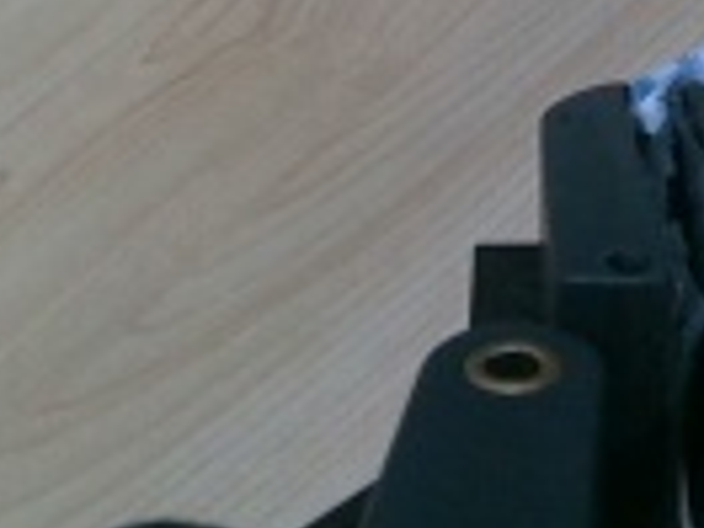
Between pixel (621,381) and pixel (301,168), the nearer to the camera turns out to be pixel (621,381).
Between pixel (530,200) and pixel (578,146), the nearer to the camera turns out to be pixel (578,146).
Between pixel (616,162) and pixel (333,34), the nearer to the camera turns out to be pixel (616,162).
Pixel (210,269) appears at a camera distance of 24.4 cm.
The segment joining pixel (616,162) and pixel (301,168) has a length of 15.7 cm.
